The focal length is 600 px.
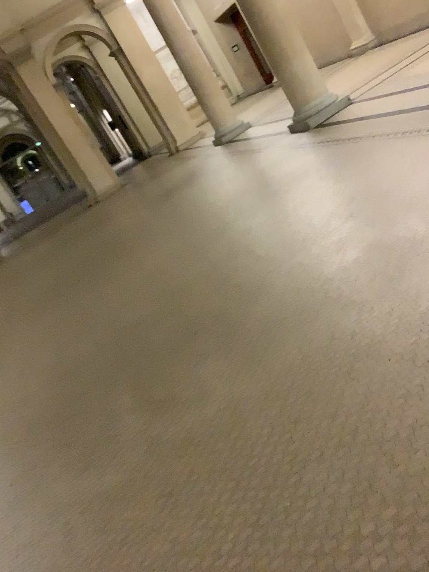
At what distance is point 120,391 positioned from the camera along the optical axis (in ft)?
12.1

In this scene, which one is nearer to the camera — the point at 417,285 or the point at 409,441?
the point at 409,441

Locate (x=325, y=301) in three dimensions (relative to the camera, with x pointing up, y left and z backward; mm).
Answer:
(-85, -601, -3253)

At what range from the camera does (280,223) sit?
4.89 m

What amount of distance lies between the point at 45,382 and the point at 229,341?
6.28 ft

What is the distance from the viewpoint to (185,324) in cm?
411

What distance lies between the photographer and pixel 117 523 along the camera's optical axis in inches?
97.0

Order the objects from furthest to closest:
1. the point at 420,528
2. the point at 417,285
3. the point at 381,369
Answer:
the point at 417,285 → the point at 381,369 → the point at 420,528

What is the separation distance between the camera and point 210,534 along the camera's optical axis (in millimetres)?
2120

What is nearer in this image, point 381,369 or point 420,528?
point 420,528

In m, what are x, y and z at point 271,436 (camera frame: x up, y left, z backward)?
(-0.60, -0.23, -2.43)

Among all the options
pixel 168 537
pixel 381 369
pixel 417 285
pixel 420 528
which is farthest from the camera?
pixel 417 285

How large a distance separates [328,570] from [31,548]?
58.1 inches

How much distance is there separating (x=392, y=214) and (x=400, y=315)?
1.31m

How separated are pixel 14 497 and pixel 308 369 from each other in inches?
66.3

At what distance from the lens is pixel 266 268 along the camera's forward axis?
13.8ft

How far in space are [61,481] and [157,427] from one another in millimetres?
554

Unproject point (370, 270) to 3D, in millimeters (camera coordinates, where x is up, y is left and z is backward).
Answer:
(83, -851, -3275)

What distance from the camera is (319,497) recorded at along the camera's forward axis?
6.55 feet

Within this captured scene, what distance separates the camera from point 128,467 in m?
2.82

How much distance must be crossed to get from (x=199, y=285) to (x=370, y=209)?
56.1 inches

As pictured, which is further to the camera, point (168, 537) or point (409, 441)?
point (168, 537)

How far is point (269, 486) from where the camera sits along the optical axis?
7.14 ft
